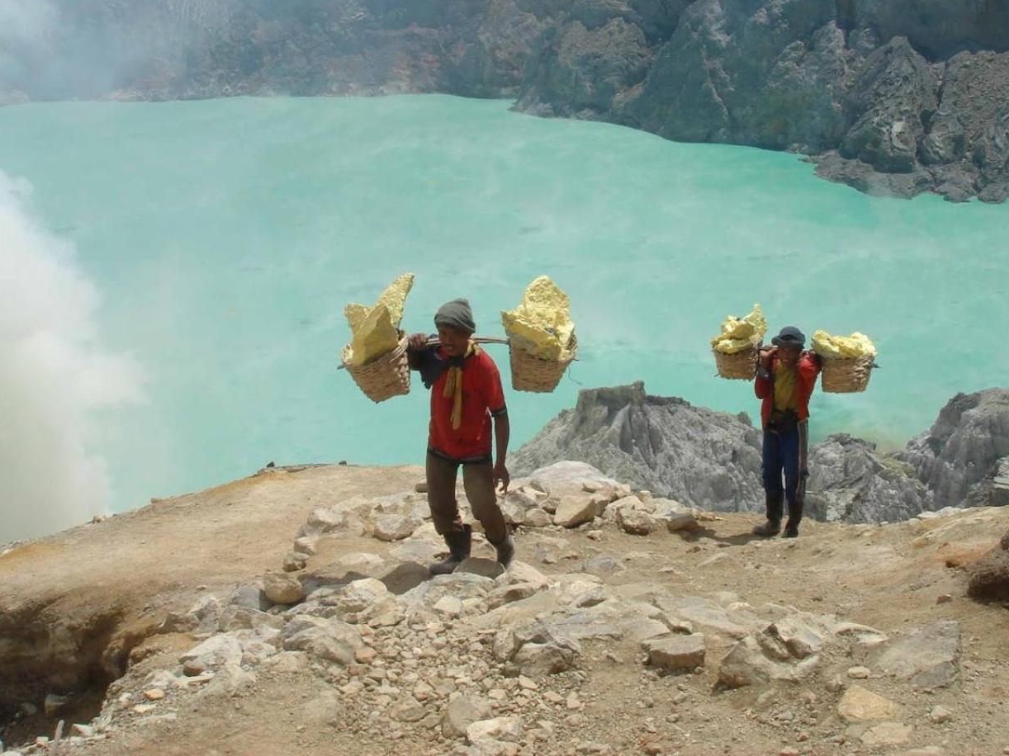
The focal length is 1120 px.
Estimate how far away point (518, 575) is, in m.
4.828
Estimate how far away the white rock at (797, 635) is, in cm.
386.1
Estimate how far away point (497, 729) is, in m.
3.613
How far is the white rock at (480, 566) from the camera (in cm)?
518.0
